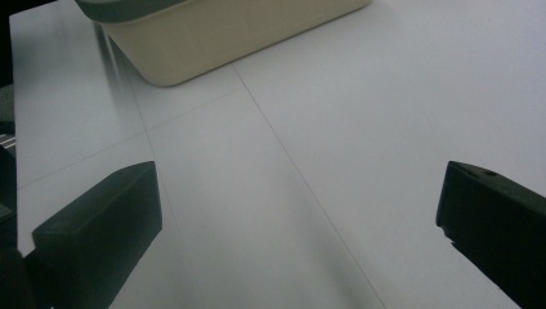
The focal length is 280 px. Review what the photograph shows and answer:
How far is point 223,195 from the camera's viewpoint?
0.649ft

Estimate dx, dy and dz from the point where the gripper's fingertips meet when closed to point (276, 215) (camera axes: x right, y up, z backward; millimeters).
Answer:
(-6, -34, -75)

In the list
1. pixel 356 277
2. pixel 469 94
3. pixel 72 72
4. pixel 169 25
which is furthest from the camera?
pixel 72 72

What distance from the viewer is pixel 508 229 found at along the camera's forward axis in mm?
68

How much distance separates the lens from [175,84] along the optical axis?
0.818 feet

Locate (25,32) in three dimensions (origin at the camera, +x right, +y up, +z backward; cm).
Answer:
(-27.8, 13.6, -31.3)

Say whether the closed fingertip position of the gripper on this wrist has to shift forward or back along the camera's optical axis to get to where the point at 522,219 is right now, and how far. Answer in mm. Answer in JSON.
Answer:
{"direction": "back", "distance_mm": 48}

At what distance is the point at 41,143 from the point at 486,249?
11.92 inches

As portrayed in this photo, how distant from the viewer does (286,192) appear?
19.4cm

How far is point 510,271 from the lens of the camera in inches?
2.67

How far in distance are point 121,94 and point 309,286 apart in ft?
0.743

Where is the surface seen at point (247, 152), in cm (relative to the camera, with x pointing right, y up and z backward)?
(-1.9, 0.1, -21.2)

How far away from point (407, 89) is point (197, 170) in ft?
0.587

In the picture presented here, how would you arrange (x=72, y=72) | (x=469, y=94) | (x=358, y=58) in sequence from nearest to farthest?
(x=469, y=94) < (x=358, y=58) < (x=72, y=72)

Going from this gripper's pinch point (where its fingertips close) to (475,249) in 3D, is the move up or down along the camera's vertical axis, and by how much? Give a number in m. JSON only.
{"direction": "down", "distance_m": 0.020}

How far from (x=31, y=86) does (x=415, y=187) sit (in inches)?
13.88

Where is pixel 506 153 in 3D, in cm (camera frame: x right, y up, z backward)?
(16.2, 0.0, -19.2)

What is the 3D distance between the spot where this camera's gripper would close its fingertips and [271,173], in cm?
9.1

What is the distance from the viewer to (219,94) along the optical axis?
24.3 cm

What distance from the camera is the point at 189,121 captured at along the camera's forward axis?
23.2 cm

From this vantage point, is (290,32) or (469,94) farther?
(290,32)

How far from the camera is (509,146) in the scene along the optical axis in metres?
0.195

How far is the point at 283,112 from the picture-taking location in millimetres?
227

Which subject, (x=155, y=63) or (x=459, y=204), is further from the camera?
(x=155, y=63)

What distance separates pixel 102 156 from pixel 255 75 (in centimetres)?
14.4

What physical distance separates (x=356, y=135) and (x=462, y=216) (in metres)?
0.134

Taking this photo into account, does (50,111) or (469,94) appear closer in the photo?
(469,94)
